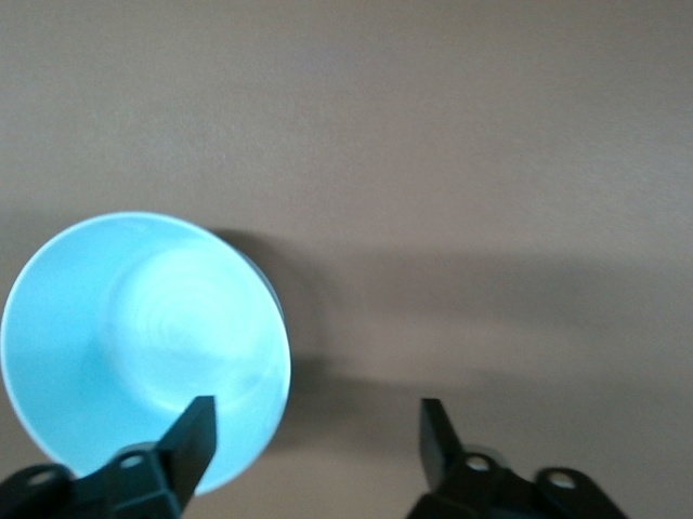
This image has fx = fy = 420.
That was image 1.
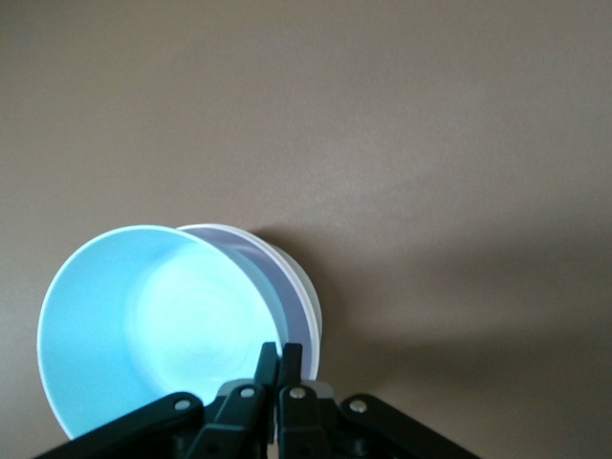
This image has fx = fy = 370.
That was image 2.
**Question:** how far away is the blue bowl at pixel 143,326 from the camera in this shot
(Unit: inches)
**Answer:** 8 inches.

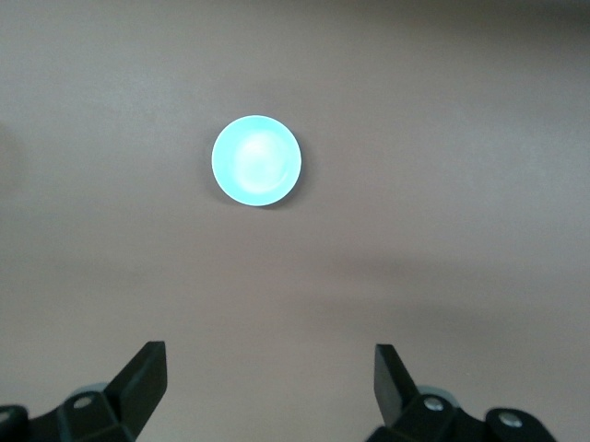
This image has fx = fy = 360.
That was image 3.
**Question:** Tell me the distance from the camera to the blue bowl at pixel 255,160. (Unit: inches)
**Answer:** 20 inches.

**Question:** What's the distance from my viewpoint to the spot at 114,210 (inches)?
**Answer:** 21 inches.

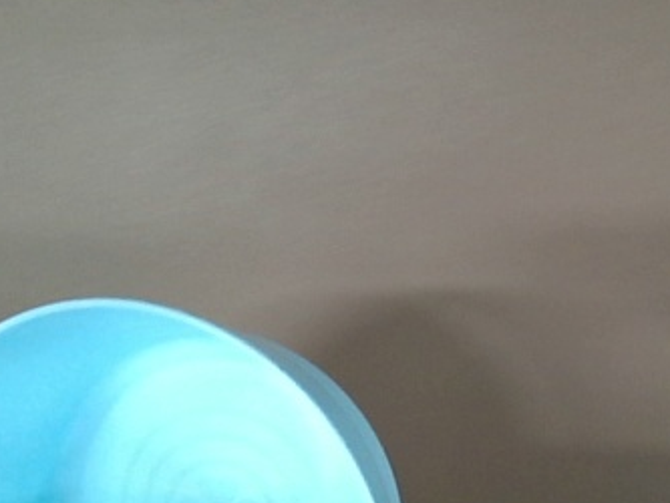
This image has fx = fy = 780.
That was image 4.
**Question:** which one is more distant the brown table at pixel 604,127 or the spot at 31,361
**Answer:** The brown table at pixel 604,127.

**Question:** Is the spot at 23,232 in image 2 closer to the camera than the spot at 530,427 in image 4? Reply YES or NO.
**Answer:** NO.

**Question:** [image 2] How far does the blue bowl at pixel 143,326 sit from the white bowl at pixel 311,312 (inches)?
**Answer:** 4 inches.

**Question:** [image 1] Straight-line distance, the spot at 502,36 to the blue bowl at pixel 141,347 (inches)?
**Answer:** 9 inches.

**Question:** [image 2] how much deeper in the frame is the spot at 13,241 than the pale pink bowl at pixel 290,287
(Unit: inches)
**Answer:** 5 inches.

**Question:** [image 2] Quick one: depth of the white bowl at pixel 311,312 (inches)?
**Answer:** 7 inches.

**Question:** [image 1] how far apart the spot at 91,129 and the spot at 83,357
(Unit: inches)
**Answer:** 4 inches.

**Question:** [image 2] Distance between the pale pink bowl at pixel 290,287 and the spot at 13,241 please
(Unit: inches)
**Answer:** 11 inches.

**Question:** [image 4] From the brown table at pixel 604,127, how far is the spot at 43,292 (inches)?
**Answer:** 8 inches.

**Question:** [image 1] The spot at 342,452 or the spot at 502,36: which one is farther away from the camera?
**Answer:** The spot at 342,452.

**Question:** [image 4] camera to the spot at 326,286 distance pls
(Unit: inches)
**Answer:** 10 inches.

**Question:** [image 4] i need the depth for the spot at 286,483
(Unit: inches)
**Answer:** 7 inches.

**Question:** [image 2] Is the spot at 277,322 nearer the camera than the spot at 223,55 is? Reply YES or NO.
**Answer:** YES.

